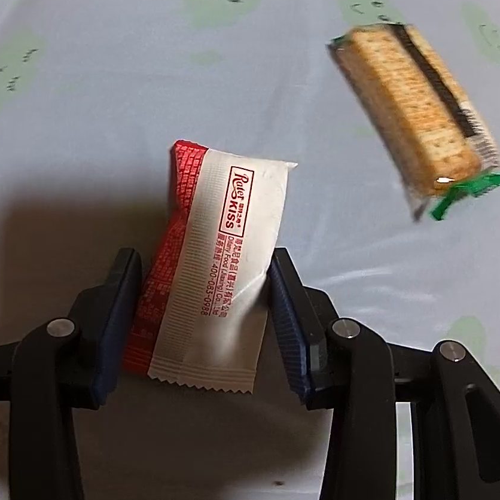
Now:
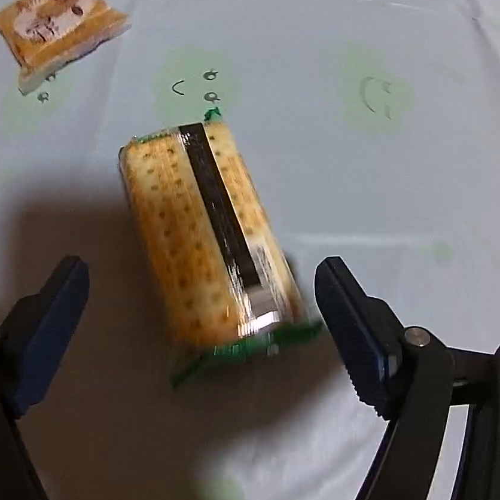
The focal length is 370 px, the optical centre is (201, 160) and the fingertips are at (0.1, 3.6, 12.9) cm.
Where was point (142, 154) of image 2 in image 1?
[365, 38]
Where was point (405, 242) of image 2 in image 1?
out of view
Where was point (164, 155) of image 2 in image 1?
[383, 41]
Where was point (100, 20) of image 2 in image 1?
out of view
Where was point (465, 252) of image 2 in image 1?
out of view
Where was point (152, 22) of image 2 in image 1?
out of view
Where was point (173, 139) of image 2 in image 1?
[385, 32]
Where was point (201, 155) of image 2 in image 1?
[408, 45]
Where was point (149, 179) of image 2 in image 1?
[379, 55]
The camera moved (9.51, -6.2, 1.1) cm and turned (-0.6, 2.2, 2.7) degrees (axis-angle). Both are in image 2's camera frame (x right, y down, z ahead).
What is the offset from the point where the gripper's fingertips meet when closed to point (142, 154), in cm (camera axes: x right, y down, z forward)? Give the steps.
In image 1: (365, 38)
Lens distortion: too large to triangulate
Estimated depth ≈ 15.0 cm
Right of the camera = (x − centre x) × depth ÷ focal length = (142 − 201) × 15.0 ÷ 370 = -2.4 cm
Down from the camera = (y − centre y) × depth ÷ focal length = (154 − 160) × 15.0 ÷ 370 = -0.2 cm
From the fingertips = (right, down, depth) − fingertips = (-2.4, -0.2, 15.0) − (0.1, 3.6, 12.9) = (-2.5, -3.8, 2.1) cm
Is that point where the fingertips would close? no
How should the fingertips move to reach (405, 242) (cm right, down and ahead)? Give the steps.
In image 1: out of view, so can't triangulate
Estimated depth ≈ 14.2 cm
Right of the camera ≈ 9.0 cm
Down from the camera ≈ 3.6 cm
From the fingertips = (right, down, depth) − fingertips = (9.0, 3.6, 14.2) − (0.1, 3.6, 12.9) = (8.9, 0.0, 1.3) cm
Is that point where the fingertips would close? no
